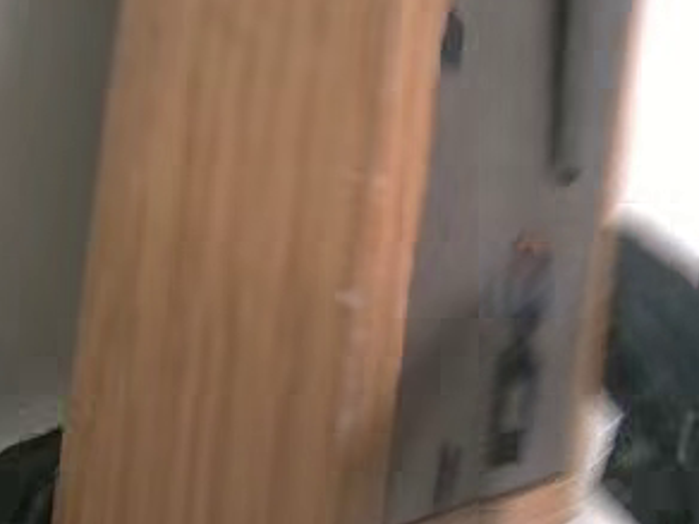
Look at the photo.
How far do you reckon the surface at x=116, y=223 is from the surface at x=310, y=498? ~2.6 cm
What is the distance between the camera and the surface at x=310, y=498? ~6.8 cm
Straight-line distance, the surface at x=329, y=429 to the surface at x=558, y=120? ~8.1 cm
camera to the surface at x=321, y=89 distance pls ~7.1 cm
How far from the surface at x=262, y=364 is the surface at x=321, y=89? ~2.1 cm
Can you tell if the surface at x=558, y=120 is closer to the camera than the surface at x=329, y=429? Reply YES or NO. NO
